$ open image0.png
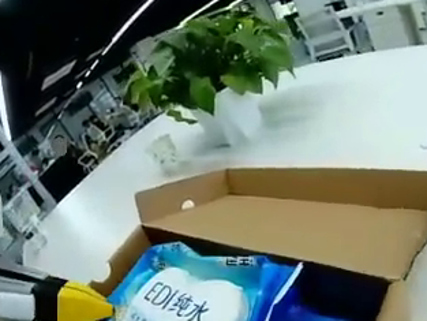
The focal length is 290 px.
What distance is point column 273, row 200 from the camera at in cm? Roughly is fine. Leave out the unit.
36

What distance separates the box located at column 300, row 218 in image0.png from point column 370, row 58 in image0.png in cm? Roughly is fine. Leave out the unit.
77

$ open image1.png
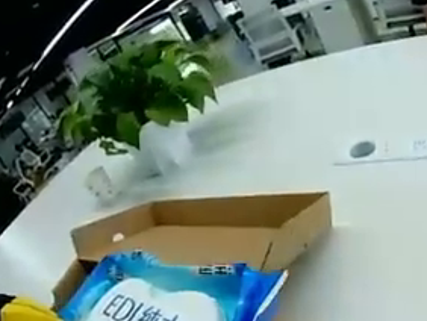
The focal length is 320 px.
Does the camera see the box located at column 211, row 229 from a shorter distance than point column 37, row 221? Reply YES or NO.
YES

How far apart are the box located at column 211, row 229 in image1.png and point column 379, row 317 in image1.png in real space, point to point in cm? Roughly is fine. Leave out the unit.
25

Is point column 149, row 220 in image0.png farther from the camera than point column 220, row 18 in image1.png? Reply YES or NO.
NO

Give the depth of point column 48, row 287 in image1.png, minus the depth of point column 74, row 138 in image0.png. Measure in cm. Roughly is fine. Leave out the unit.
-500

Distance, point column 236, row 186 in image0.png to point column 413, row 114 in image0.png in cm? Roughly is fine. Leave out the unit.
32

